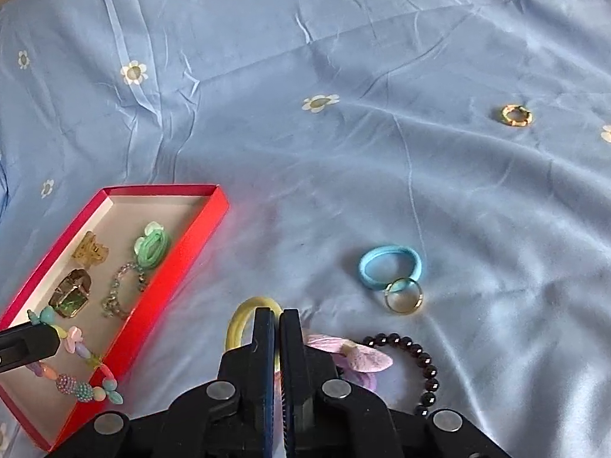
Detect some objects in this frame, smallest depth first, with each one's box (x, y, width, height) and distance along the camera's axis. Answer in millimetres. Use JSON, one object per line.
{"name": "black bead bracelet", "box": [362, 333, 78, 84], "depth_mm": 170}
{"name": "pink bow hair tie", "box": [306, 334, 87, 39], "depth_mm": 177}
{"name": "gold ring", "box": [501, 104, 33, 23], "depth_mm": 263}
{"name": "green hair tie", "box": [133, 222, 38, 48], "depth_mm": 348}

